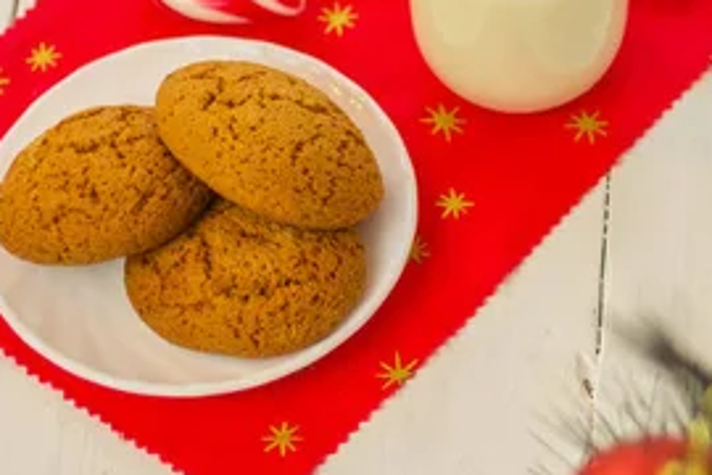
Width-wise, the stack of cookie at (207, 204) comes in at 10.5 cm.
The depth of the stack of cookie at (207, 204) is 75.7 cm.
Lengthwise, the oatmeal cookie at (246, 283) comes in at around 7.1 cm.
